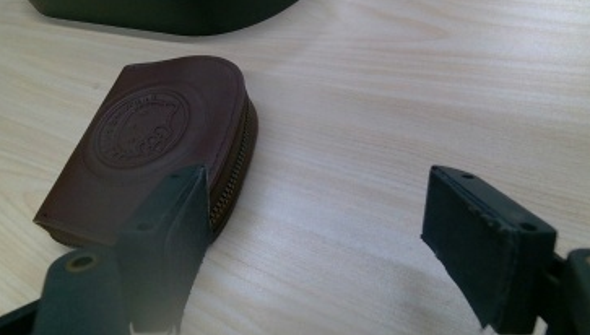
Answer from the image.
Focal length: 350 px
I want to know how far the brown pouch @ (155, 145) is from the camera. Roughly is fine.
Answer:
16 cm.
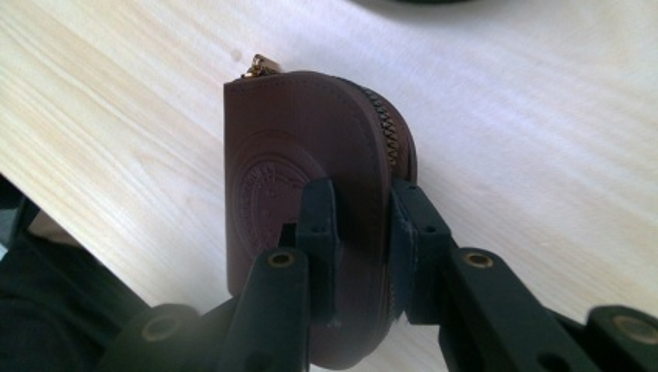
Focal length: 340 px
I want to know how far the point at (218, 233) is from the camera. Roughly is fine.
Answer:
18 cm.
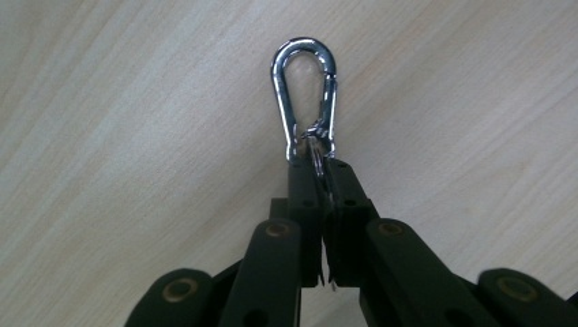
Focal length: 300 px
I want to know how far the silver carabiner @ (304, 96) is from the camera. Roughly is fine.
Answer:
11 cm.
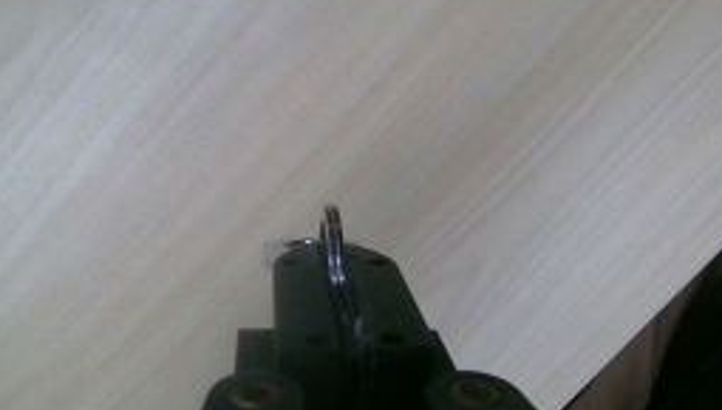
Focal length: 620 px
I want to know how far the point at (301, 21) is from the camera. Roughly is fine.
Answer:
21 cm.
